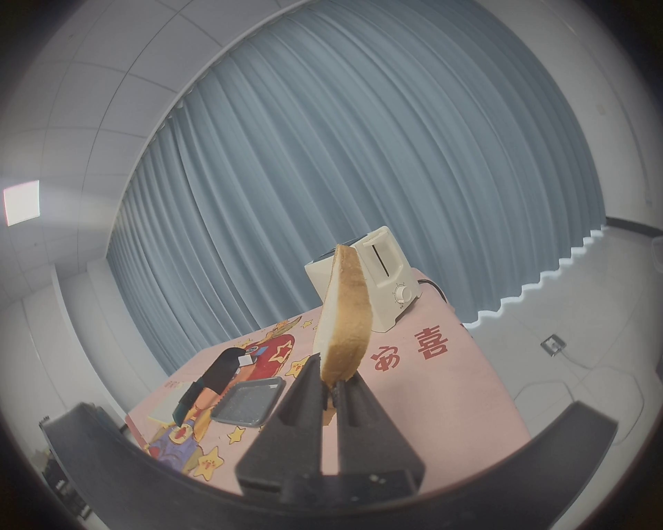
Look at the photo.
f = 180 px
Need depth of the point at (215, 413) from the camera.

roughly 0.244m

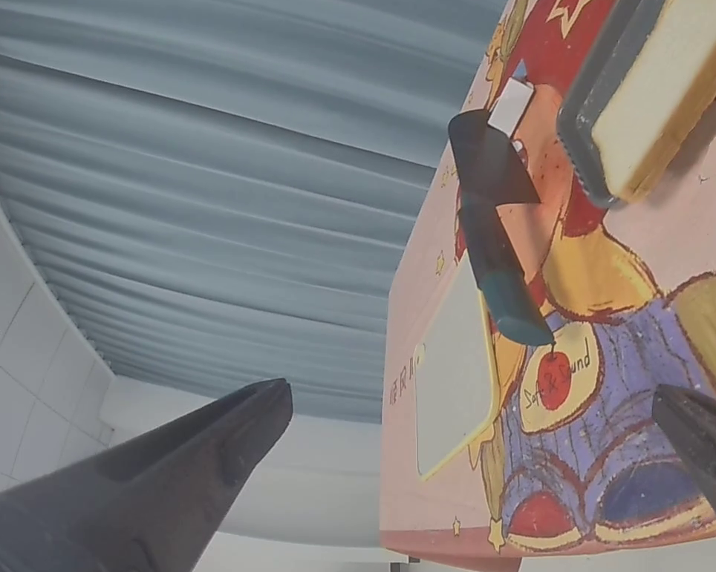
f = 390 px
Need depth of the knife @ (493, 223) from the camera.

roughly 0.232m

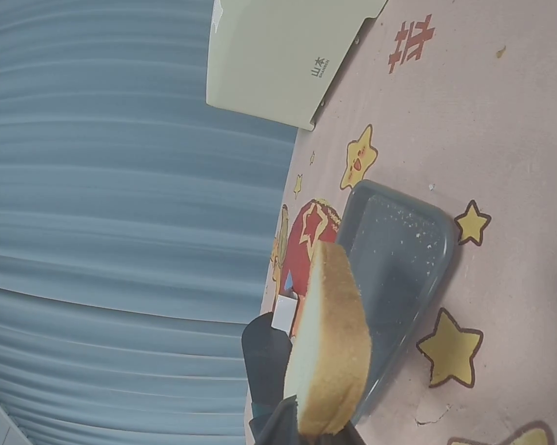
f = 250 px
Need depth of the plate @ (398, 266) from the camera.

roughly 0.128m

